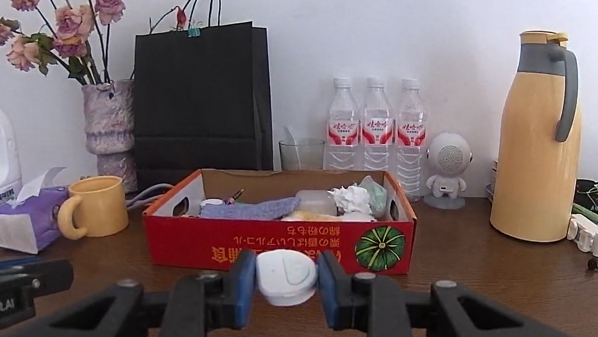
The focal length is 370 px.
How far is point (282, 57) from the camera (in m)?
0.716
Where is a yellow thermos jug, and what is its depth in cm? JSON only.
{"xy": [534, 160], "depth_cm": 45.7}
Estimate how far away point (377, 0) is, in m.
0.651
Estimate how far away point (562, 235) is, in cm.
46.2
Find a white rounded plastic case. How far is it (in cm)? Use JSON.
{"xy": [287, 277], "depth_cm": 12.1}
